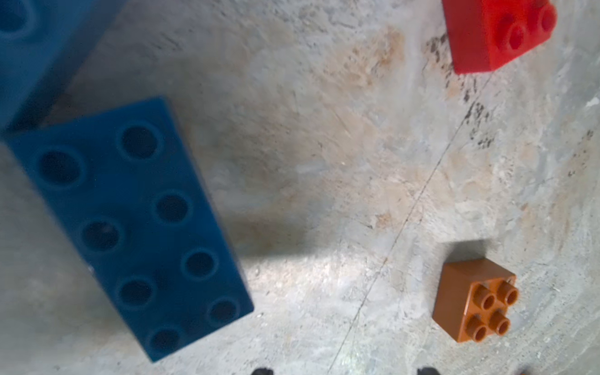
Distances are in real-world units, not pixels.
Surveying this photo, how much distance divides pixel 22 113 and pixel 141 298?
4.6 cm

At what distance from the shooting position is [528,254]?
0.544ft

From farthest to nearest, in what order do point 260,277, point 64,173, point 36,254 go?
point 260,277 → point 36,254 → point 64,173

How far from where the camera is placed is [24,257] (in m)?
0.096

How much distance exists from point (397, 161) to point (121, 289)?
0.329 feet

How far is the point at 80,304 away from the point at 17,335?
0.055ft

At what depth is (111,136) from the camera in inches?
3.03

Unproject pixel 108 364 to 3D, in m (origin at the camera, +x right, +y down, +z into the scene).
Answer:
(-0.063, 0.056, 0.109)

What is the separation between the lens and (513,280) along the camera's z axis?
0.137 metres

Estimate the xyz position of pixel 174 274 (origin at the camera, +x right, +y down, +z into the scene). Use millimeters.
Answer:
(-33, 22, 87)

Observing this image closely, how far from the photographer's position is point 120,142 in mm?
75

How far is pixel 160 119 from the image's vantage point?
0.260 feet

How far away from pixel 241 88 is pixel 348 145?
4.1 centimetres

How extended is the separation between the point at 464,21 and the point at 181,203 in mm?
111

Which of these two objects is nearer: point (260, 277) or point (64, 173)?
point (64, 173)

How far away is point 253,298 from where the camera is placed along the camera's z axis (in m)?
0.119

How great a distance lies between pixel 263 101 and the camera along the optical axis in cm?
10.4

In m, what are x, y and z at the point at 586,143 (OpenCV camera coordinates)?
(0.167, -0.024, 0.158)

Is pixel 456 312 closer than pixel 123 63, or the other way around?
pixel 123 63

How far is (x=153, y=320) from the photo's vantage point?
3.49 inches

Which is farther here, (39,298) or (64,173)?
(39,298)

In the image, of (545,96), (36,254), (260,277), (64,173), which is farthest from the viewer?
(545,96)

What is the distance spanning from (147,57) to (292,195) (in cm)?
5.7
